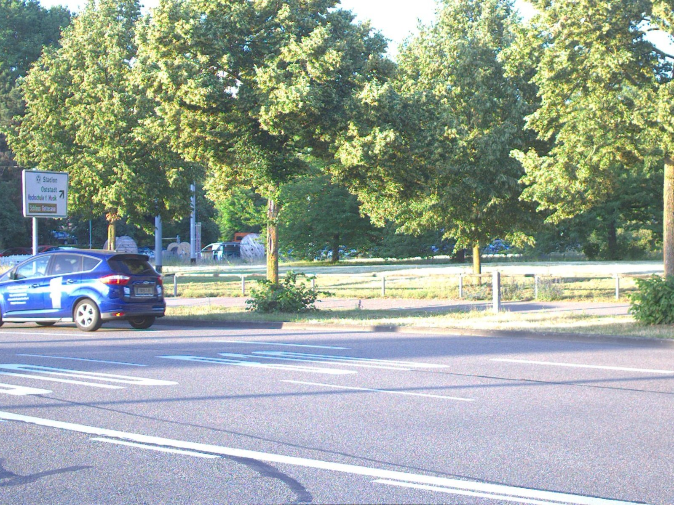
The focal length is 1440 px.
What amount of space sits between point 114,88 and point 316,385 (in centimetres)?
2788

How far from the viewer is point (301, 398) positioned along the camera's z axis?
590 inches

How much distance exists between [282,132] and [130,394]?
17.9 metres

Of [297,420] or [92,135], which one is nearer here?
[297,420]

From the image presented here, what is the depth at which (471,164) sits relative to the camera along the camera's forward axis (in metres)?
37.6

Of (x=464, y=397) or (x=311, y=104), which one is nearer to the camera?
(x=464, y=397)

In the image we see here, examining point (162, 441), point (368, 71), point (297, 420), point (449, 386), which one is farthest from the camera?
point (368, 71)

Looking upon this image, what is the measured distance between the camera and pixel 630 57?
24541 millimetres

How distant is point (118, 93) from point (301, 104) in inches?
544

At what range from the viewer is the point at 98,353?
21559mm

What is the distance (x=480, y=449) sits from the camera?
11152 millimetres

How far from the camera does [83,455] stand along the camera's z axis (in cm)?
1068

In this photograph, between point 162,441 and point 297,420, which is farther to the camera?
point 297,420

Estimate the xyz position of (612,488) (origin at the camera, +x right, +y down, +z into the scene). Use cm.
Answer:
(179, 153, 938)

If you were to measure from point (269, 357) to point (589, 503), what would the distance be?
12309 mm

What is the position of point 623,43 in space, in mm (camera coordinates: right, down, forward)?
(4973, -3616, 24990)

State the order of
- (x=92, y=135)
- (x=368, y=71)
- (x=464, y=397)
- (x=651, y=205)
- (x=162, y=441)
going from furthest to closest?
(x=651, y=205) → (x=92, y=135) → (x=368, y=71) → (x=464, y=397) → (x=162, y=441)

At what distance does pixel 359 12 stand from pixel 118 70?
13.8 m

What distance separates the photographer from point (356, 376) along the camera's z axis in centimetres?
1780

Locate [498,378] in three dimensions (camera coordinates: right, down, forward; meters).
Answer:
(1.97, 1.53, 17.60)

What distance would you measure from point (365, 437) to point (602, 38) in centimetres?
1418

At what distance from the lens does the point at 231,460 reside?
34.5ft

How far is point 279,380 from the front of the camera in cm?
1711
